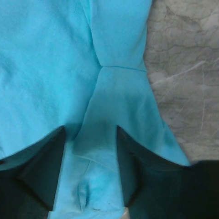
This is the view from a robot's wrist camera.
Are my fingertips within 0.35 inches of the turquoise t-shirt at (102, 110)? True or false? False.
